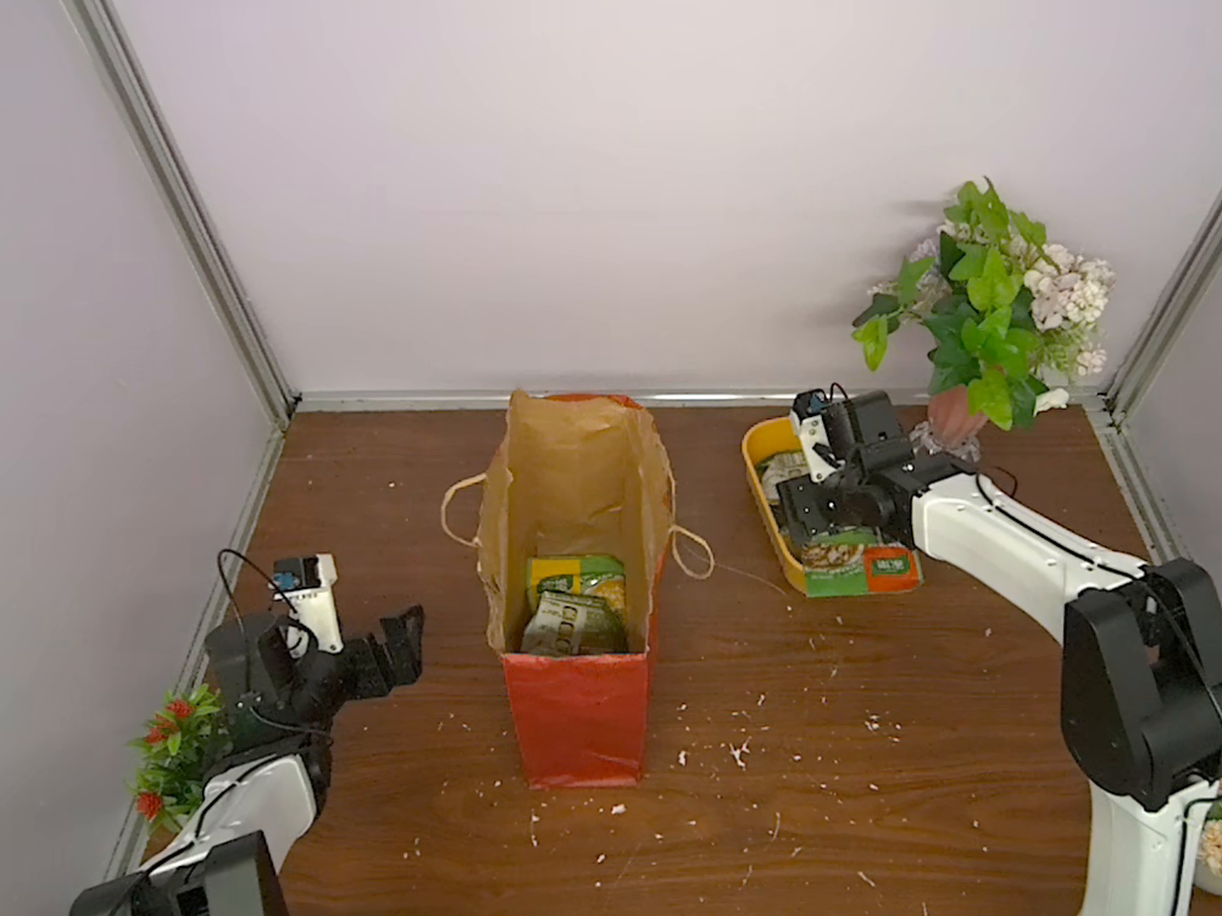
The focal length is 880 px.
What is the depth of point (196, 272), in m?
1.07
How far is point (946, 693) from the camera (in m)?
0.96
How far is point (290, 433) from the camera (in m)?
1.26
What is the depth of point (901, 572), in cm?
96.9
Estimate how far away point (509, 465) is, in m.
0.86
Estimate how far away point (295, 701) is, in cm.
74.3
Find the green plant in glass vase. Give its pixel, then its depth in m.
(990, 293), 0.888 m
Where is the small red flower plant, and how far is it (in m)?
(184, 739), 0.757 m
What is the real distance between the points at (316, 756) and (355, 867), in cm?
23.8
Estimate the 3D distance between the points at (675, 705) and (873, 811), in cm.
22.4
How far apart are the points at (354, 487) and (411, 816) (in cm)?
45.5
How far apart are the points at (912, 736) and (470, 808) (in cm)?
46.1
